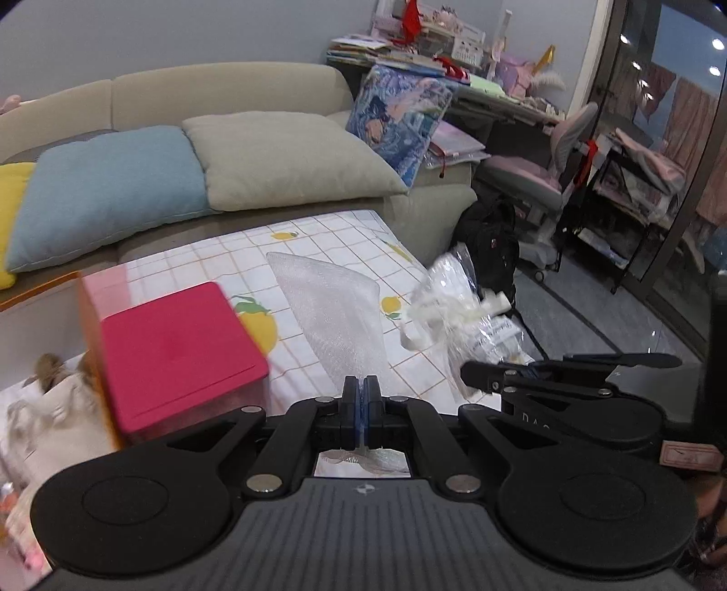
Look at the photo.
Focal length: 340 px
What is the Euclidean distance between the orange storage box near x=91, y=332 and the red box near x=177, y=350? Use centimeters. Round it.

10 cm

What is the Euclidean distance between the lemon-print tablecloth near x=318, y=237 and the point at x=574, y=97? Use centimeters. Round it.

192 cm

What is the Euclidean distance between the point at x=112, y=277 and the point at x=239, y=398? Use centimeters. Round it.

37 cm

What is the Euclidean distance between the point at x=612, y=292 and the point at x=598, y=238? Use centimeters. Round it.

35 cm

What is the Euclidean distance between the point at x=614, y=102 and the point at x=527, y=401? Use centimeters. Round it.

225 cm

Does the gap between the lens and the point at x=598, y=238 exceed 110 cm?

yes

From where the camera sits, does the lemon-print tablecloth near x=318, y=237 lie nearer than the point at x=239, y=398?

no

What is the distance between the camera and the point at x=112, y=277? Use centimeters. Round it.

42 cm

